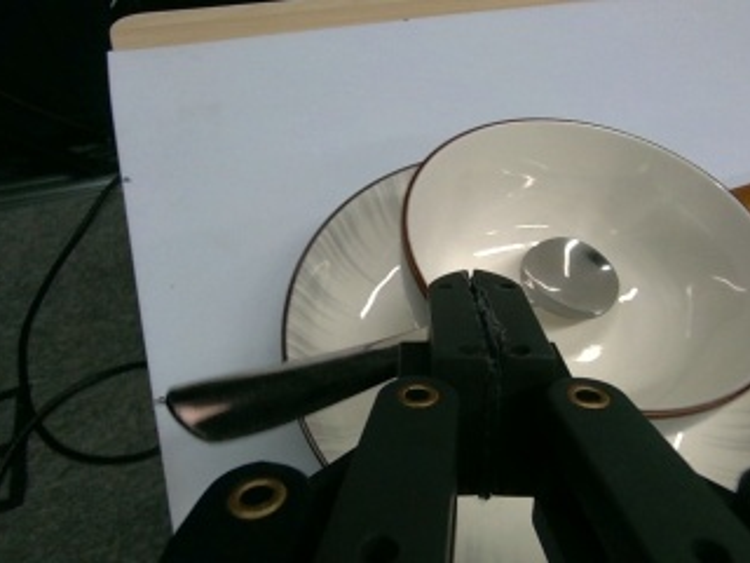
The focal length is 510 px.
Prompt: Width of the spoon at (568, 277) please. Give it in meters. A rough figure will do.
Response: It measures about 0.04 m.

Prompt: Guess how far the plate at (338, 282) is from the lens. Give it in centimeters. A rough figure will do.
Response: Approximately 20 cm.

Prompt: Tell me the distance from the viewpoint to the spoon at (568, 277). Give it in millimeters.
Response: I'd say 186 mm.

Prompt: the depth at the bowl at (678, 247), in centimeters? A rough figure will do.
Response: That's 18 cm.

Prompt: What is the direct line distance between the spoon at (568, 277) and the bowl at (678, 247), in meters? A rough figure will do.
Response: Looks like 0.04 m.

